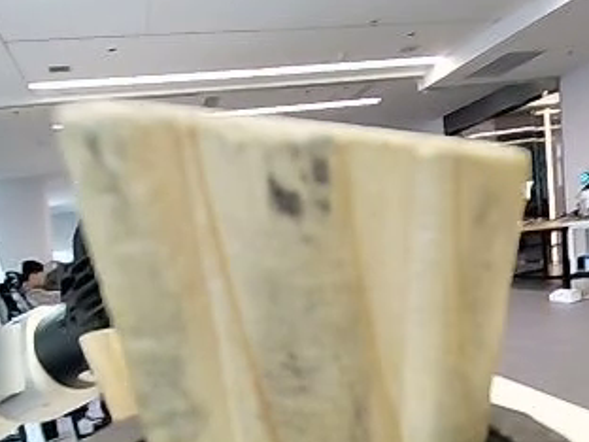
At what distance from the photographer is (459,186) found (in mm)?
63

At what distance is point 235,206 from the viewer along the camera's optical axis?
0.064 m

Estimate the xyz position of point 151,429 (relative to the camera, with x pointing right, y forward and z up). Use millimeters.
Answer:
(-18, 69, -26)

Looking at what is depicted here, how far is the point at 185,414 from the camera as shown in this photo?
0.068 meters

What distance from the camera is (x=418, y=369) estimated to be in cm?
6.4

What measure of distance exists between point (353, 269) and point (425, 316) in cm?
1.0

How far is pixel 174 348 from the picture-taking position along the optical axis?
0.220 feet

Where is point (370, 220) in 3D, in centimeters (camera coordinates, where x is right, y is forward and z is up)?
(0.8, 6.3, 0.0)

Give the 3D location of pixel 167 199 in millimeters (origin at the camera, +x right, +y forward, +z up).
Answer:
(-14, 65, 2)

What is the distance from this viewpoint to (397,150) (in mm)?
64

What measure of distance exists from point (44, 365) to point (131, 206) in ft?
0.949

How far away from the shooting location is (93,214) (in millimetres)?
67

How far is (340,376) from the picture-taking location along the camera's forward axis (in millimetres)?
64

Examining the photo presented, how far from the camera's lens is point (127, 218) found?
0.066 meters
